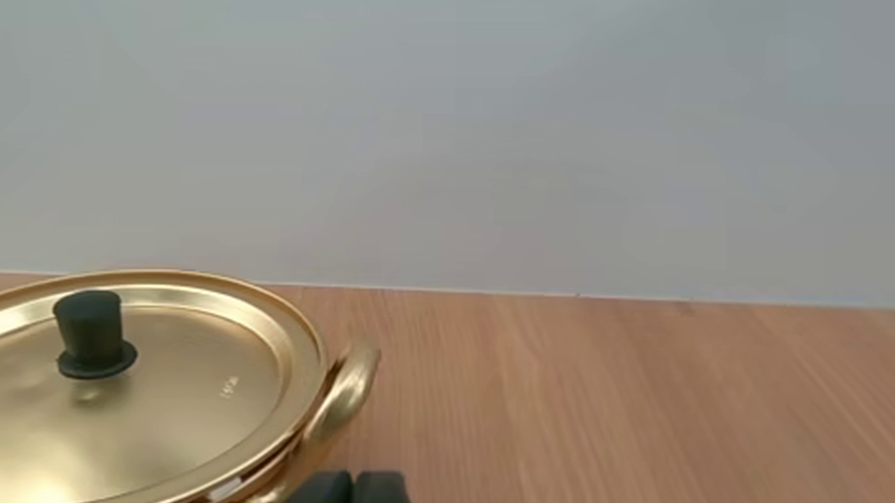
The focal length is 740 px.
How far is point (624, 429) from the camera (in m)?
0.384
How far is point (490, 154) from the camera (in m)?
0.460
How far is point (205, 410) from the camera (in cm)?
25.4
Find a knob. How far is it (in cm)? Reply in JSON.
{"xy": [91, 335], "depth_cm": 25.9}
